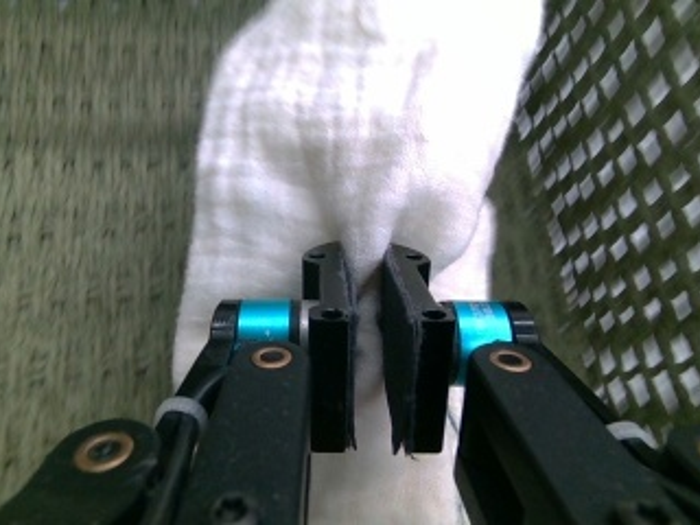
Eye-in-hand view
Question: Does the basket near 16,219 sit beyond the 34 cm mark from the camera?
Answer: No.

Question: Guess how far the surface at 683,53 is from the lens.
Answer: ~5.6 in.

